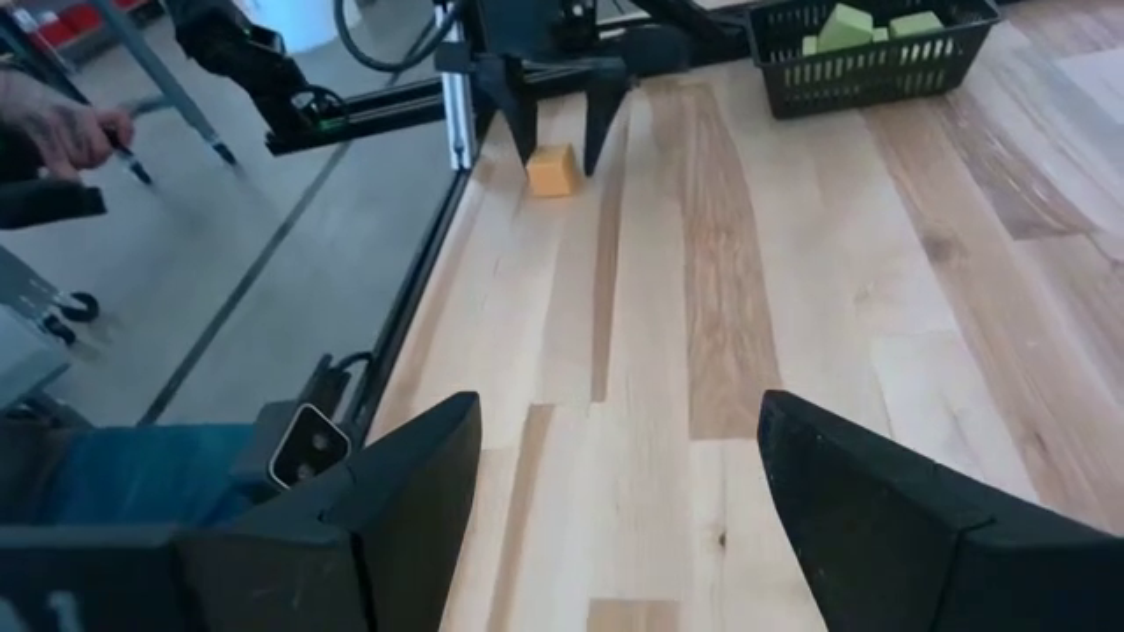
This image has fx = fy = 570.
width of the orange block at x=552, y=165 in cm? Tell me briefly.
Maybe 3.8 cm.
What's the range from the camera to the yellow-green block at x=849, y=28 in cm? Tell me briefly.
Around 41.8 cm.
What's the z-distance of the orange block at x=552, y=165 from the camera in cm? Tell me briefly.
42.9 cm from the camera.
